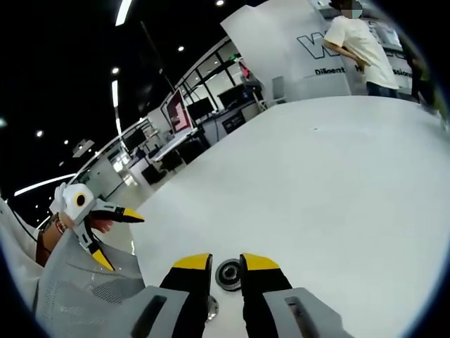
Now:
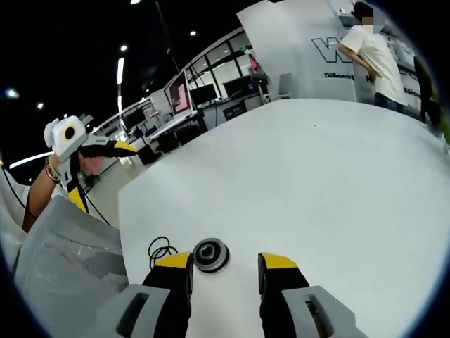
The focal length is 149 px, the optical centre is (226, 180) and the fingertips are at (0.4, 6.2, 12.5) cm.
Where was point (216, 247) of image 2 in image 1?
[238, 267]
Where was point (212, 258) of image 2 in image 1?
[235, 278]
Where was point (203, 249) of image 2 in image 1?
[226, 270]
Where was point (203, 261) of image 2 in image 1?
[226, 281]
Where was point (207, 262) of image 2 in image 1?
[230, 282]
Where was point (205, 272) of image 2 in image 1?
[229, 291]
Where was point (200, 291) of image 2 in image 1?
[225, 308]
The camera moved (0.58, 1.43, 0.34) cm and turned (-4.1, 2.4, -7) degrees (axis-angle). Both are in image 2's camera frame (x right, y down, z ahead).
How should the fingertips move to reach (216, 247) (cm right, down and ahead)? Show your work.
In image 1: (238, 267)
Lens distortion: too large to triangulate
Depth ≈ 15.6 cm
Right of the camera ≈ -1.1 cm
Down from the camera ≈ 7.5 cm
Offset = (right, down, depth) - fingertips = (-1.1, 7.5, 15.6) - (0.4, 6.2, 12.5) = (-1.5, 1.3, 3.1) cm
If I closed now, would that point be between the fingertips? no
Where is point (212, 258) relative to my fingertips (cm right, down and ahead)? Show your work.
In image 1: (235, 278)
Lens distortion: too large to triangulate
Depth ≈ 14.6 cm
Right of the camera ≈ -1.5 cm
Down from the camera ≈ 8.4 cm
Offset = (right, down, depth) - fingertips = (-1.5, 8.4, 14.6) - (0.4, 6.2, 12.5) = (-1.9, 2.2, 2.1) cm
If I closed now, would that point be between the fingertips? no
